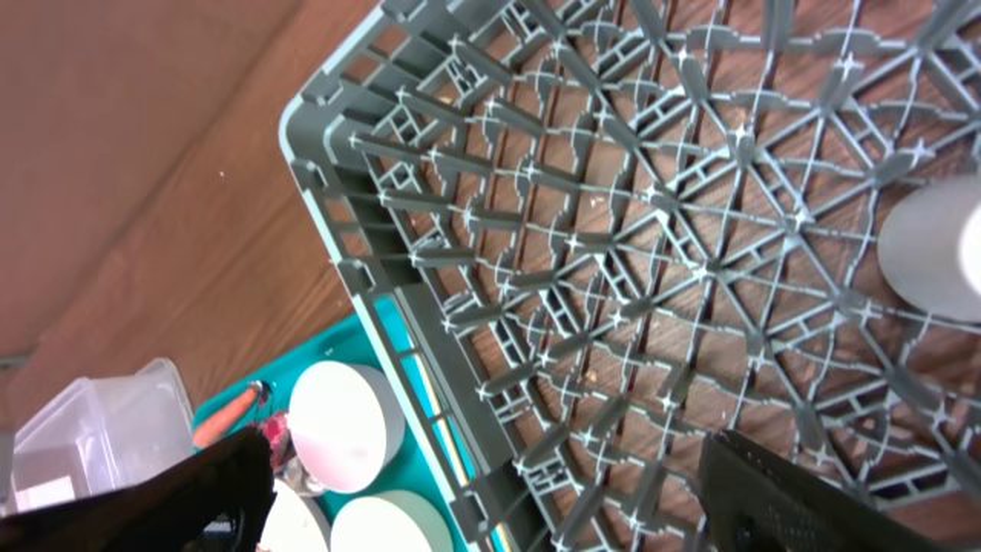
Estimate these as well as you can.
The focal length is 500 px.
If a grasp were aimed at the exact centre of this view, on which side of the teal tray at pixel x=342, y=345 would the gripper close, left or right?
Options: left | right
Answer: right
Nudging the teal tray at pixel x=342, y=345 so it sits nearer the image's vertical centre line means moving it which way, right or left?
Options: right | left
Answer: right
